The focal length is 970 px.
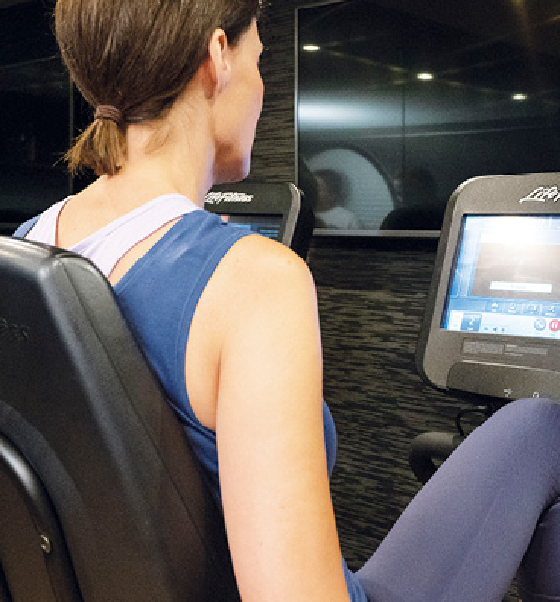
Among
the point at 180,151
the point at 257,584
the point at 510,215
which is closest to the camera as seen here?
the point at 257,584

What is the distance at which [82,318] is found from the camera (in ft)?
2.75

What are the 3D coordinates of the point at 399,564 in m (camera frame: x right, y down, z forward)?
(0.13, 0.29, 1.05)

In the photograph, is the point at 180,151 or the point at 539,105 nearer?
the point at 180,151

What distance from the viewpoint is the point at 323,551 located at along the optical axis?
81 cm

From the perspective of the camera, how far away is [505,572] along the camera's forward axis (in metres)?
1.08

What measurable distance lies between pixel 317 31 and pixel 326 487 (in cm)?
252

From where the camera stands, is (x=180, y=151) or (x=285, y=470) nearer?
(x=285, y=470)

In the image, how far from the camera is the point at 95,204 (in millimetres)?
1081

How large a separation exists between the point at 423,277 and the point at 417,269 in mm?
35

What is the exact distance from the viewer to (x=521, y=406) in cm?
120

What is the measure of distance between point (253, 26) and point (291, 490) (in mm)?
582

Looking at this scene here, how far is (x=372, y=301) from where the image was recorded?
118 inches

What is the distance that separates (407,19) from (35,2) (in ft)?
5.22

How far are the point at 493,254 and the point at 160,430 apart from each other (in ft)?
3.28

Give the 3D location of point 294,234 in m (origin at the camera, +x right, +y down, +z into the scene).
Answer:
(0.04, -0.17, 2.45)

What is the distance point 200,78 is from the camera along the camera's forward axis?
108 cm

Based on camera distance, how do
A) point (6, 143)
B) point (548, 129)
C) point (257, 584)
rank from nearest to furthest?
point (257, 584) → point (548, 129) → point (6, 143)

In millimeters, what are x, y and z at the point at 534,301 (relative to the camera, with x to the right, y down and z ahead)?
(423, 2, 1608)

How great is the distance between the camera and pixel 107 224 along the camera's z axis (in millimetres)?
1048

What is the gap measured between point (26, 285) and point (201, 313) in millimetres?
156

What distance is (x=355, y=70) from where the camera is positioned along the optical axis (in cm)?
301

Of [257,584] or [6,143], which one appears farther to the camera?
[6,143]
